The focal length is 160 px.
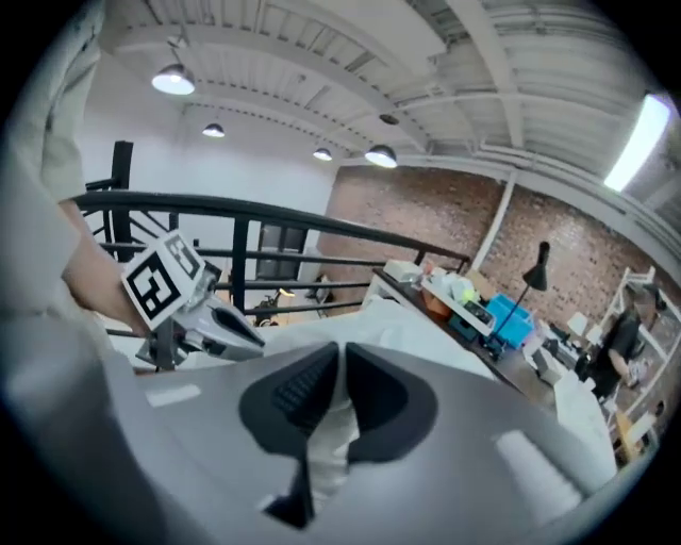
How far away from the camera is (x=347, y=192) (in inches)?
205.78

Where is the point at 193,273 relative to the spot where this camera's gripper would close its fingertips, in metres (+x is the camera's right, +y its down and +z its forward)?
(-0.171, -0.043, 0.044)

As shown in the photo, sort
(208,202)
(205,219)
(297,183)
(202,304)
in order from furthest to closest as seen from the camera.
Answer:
(297,183) → (205,219) → (208,202) → (202,304)

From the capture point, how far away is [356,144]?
3889 mm

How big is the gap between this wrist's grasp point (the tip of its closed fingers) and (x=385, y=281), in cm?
86.2

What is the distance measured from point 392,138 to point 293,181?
3502 mm

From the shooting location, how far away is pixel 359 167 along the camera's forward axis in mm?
4774

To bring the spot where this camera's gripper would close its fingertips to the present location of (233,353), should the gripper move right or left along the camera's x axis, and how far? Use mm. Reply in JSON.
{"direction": "left", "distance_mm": 122}

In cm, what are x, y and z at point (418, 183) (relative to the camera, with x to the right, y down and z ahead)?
(164.1, -175.1, 304.5)

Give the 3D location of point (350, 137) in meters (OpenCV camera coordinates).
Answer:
(0.225, -3.483, 3.713)

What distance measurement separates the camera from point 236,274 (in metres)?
0.665

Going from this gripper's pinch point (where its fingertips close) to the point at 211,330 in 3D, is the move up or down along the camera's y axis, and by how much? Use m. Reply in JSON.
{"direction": "down", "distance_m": 0.022}

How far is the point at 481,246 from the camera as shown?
207.1 centimetres

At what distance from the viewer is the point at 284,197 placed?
5289 mm

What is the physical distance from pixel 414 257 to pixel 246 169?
544.1cm

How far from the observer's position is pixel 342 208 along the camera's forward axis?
5426mm

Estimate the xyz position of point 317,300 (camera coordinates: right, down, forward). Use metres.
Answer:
(-0.917, 1.324, 5.806)

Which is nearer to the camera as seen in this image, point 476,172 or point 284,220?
point 284,220

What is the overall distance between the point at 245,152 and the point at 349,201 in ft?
12.189

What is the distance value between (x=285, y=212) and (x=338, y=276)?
4.554 meters

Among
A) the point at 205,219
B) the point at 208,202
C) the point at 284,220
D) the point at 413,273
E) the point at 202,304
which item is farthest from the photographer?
the point at 205,219

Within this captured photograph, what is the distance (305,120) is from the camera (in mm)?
2991

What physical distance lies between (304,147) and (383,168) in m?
2.892

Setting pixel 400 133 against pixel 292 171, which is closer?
pixel 400 133

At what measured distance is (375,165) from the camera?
163.75 inches

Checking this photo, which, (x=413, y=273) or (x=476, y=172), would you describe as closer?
(x=413, y=273)

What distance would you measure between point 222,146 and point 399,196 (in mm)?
5284
